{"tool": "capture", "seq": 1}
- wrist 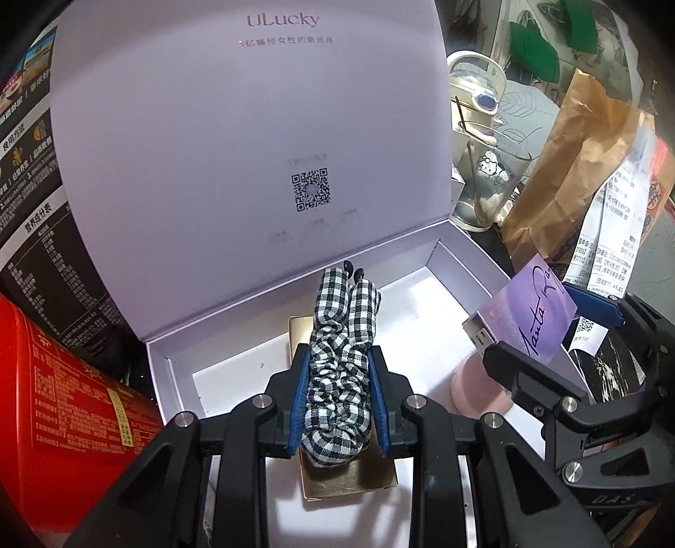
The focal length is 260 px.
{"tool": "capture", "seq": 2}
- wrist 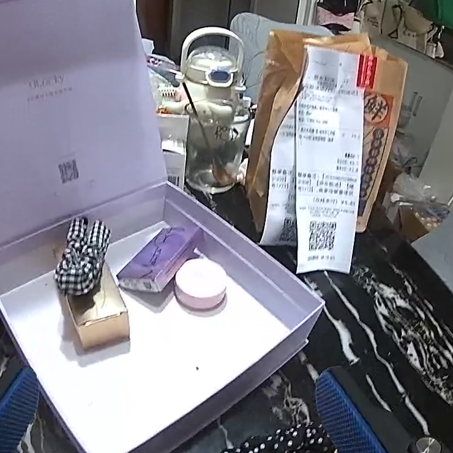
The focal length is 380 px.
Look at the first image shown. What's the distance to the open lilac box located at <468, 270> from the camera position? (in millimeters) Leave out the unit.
181
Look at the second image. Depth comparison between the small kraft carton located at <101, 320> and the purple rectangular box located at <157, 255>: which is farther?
purple rectangular box
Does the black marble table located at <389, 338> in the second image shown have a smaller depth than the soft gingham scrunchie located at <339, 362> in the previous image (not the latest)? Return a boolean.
False
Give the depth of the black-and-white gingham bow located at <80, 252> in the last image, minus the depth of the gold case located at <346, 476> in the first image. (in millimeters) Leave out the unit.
221
